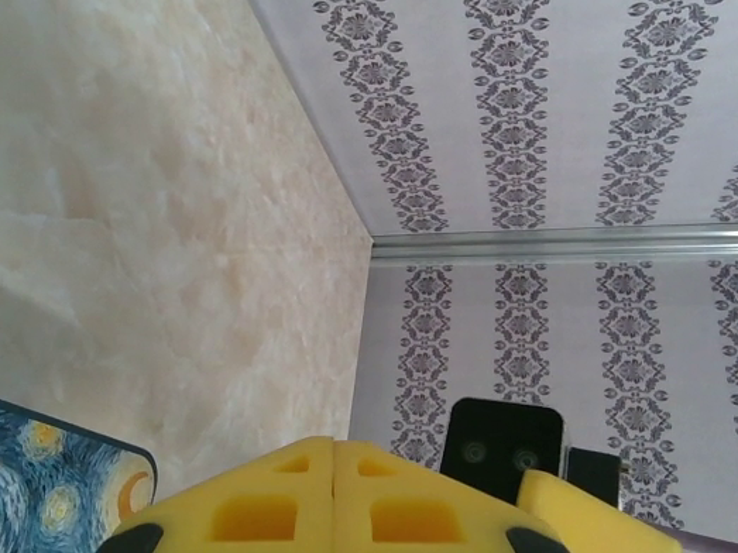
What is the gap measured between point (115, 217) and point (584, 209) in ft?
2.051

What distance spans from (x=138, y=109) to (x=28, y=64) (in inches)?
3.08

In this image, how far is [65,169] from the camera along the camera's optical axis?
26.5 centimetres

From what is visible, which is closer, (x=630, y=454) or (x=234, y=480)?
(x=234, y=480)

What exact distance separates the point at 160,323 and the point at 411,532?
0.296m

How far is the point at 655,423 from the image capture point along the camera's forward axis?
0.689 meters

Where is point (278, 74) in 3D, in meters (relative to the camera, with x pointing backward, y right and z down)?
(-0.506, -0.084, -0.188)

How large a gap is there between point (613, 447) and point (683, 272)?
0.253 meters

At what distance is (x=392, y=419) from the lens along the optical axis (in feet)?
2.519

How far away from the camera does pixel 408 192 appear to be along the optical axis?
2.494 feet

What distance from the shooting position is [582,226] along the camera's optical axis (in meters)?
0.792

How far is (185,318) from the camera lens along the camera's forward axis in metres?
0.363

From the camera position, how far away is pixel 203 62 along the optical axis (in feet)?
1.265

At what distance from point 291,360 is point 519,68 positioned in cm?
36.1

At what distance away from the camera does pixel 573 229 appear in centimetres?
79.5

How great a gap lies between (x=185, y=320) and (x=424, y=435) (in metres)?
0.469

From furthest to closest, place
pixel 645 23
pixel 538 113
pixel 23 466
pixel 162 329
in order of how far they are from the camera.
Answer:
pixel 538 113, pixel 645 23, pixel 162 329, pixel 23 466

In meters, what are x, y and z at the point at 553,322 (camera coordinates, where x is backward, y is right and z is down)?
(-0.774, 0.250, 0.062)

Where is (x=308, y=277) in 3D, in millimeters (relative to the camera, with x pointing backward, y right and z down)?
(-572, -63, 0)

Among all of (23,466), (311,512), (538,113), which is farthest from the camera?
(538,113)

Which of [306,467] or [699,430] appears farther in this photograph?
[699,430]

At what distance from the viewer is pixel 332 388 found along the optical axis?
0.637m

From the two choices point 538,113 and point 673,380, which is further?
point 673,380
